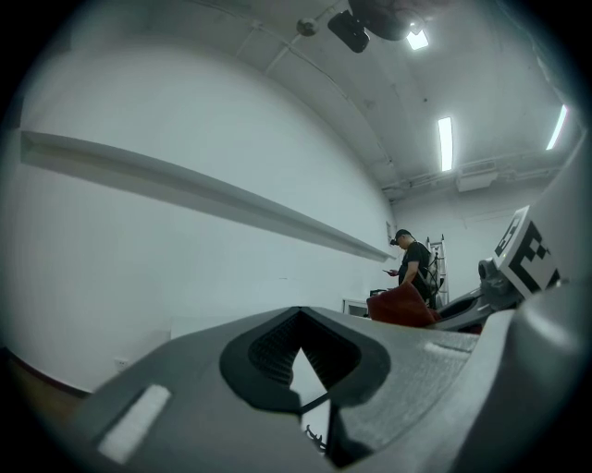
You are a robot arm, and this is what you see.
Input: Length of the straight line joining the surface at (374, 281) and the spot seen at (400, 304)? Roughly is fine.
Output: ~8 feet.
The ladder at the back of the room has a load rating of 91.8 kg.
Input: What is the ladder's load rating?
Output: 91.8 kg.
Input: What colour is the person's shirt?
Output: The person's shirt is black.
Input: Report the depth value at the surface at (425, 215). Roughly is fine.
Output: ~9 feet.
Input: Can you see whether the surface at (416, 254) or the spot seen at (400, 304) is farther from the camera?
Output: The surface at (416, 254).
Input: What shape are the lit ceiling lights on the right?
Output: Long, thin rectangles.
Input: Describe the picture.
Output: A fisheye view past a grey and black gripper shows a plain room with pale walls, ceiling lights, a reddish object and a person in dark clothes standing near a ladder.
